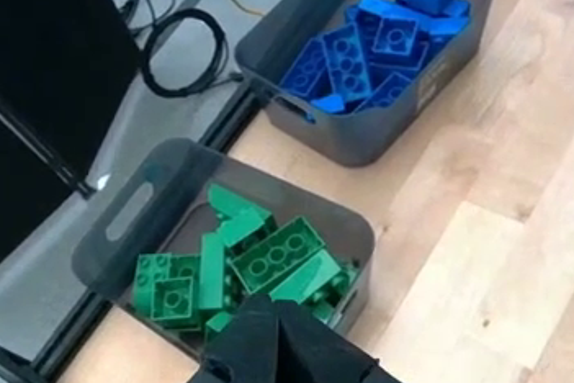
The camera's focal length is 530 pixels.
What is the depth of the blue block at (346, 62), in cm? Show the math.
Physical span ≈ 6.6 cm
Edges: (339, 28), (355, 100)
Apparent span = √((355 − 339)² + (100 − 28)²) = 74 px
Distance from the camera = focal length × physical span ÷ apparent span = 530 × 6.6 ÷ 74 = 47.3 cm
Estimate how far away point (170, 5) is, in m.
2.005
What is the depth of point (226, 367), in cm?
7.4
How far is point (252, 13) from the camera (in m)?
1.825
